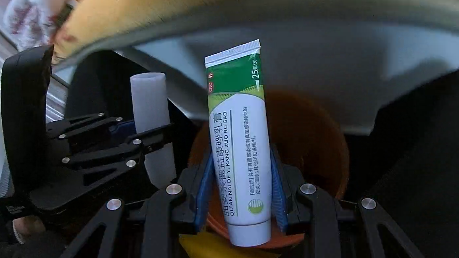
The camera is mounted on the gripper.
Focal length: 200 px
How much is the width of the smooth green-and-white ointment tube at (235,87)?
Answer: ~1.2 inches
